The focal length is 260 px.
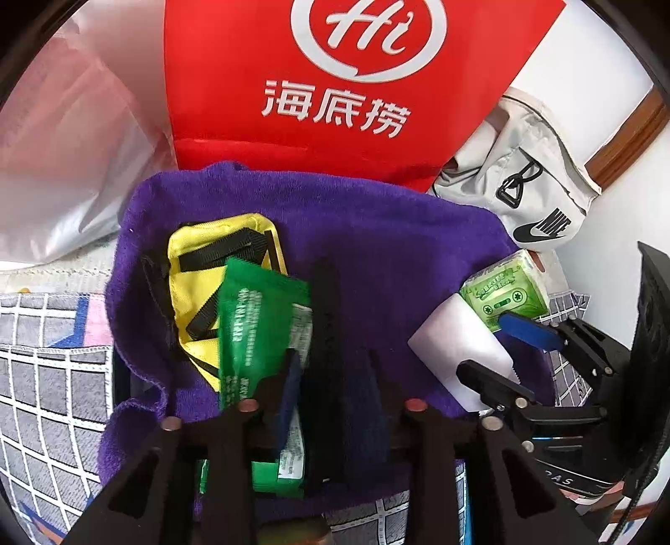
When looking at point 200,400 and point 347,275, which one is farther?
point 347,275

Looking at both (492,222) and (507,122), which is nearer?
(507,122)

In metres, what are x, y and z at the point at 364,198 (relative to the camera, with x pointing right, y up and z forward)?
(0.026, 0.073, 0.194)

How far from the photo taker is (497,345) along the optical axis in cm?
16.5

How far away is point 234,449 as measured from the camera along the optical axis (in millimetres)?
57

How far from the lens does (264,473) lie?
104 mm

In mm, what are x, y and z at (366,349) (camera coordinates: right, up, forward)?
(23, -38, 164)

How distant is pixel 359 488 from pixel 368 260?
16.2cm

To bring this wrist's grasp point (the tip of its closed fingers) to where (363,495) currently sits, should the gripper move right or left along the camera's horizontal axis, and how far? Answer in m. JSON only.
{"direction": "right", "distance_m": 0.019}

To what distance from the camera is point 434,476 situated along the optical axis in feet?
0.155

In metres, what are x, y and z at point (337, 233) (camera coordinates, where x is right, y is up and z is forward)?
(0.005, 0.046, 0.200)

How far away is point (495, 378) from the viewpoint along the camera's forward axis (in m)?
0.122

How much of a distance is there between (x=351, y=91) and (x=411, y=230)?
0.138 meters

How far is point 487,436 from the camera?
0.191 ft

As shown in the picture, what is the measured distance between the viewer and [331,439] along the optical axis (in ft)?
0.343

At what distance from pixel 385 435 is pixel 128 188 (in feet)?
0.688

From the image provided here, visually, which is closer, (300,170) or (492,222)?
(300,170)

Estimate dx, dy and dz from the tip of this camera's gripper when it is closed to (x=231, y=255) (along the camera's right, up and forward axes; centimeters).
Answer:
(-5.9, 5.6, 1.4)

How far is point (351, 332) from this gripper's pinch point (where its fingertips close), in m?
0.045

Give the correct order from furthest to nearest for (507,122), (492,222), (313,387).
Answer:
(492,222) → (507,122) → (313,387)

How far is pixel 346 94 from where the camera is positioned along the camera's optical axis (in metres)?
0.125

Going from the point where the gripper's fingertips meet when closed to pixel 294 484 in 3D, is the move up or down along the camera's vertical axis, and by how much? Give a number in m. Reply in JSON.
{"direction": "down", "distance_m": 0.066}

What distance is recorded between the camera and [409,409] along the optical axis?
0.075 metres

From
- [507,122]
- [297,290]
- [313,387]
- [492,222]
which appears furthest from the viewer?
[492,222]

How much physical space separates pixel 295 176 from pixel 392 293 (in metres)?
0.114

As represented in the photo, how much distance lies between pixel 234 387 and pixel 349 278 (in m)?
0.113

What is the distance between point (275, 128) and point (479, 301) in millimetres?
215
